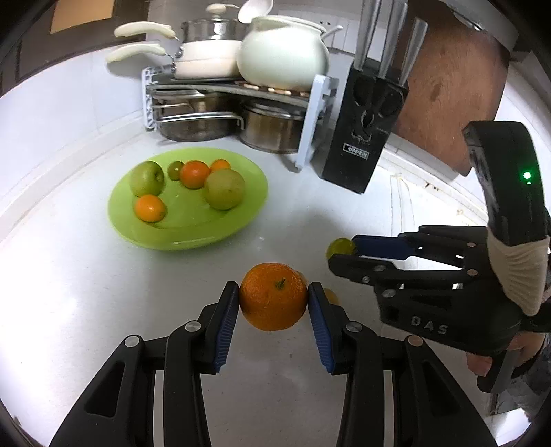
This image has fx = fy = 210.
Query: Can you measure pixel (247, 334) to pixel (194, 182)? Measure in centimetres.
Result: 20.0
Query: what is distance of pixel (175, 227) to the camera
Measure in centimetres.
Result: 22.4
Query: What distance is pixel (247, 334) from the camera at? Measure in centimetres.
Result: 16.4
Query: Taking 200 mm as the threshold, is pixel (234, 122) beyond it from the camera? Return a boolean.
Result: true
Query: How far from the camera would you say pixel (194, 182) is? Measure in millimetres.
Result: 262
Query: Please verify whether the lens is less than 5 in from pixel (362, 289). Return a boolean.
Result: false
